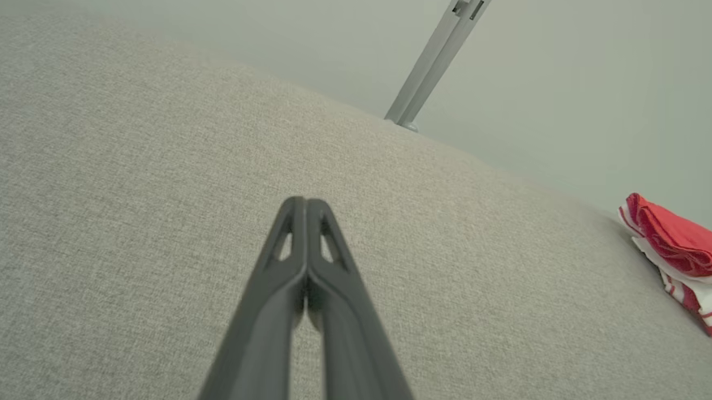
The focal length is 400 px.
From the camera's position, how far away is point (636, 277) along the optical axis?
434 mm

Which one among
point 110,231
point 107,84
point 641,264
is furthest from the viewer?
point 641,264

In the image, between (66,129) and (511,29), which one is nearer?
(66,129)

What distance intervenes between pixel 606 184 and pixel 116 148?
1037mm

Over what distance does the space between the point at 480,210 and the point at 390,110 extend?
45.9 centimetres

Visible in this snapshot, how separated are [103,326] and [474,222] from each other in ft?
0.955

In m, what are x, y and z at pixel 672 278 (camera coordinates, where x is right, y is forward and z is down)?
(0.322, 0.449, 0.080)

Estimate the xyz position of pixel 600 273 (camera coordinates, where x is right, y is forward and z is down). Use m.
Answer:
(0.222, 0.398, 0.067)

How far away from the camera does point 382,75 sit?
2.469 ft

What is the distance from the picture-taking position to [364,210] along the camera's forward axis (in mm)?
300

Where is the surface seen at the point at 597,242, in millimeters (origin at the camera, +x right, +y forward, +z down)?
(252, 457, 44)

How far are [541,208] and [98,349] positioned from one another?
1.418 ft

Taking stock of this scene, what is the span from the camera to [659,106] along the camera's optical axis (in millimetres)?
867

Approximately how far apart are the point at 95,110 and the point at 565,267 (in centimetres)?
39.8

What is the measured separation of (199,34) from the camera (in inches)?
26.09

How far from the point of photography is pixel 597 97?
838 millimetres

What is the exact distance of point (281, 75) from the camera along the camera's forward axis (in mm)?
729

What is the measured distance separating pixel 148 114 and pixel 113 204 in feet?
0.312

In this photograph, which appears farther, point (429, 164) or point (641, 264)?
point (641, 264)

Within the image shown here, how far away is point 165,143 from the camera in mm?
254

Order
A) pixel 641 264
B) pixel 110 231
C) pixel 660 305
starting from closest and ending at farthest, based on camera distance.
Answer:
1. pixel 110 231
2. pixel 660 305
3. pixel 641 264

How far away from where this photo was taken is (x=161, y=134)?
259 millimetres

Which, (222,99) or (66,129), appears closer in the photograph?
(66,129)
